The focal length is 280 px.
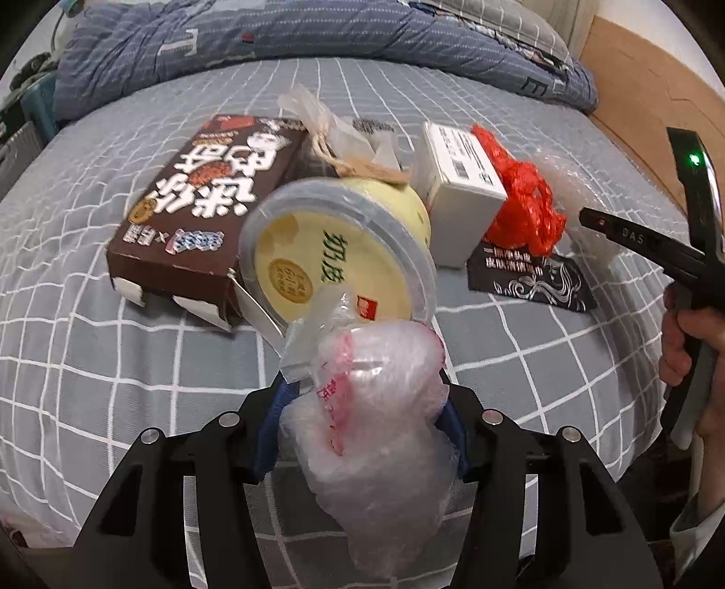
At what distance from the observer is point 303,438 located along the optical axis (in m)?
0.077

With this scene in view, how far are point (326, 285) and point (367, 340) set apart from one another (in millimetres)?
37

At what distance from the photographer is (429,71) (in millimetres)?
586

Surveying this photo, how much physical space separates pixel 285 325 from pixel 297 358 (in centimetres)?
3.9

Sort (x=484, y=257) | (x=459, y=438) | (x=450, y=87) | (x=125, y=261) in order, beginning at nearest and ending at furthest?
(x=459, y=438)
(x=125, y=261)
(x=484, y=257)
(x=450, y=87)

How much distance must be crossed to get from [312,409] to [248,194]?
117mm

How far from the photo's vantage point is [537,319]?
0.165 m

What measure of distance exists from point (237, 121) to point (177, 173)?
72 millimetres

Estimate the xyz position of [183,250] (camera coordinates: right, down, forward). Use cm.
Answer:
(-8.7, -2.1, 11.5)

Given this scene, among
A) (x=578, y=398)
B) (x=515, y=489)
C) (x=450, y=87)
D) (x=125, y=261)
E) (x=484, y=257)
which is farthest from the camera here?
(x=450, y=87)

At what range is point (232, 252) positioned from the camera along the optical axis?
12.0cm

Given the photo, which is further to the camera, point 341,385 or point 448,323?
point 448,323

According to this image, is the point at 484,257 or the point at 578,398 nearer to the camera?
the point at 578,398

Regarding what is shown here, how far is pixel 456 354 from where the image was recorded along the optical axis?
0.477ft

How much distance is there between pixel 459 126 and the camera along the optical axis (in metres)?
0.341

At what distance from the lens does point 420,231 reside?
0.398 ft

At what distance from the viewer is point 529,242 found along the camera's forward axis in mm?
171

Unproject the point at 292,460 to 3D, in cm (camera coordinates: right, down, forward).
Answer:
(-3.2, 7.5, 10.9)

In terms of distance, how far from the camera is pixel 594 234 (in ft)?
0.667

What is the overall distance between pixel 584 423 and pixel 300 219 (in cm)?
20.0

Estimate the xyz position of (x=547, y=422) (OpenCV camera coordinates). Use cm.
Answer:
(10.7, 7.3, 12.4)

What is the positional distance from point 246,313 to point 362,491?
10.3cm

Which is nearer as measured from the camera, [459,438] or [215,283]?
[459,438]
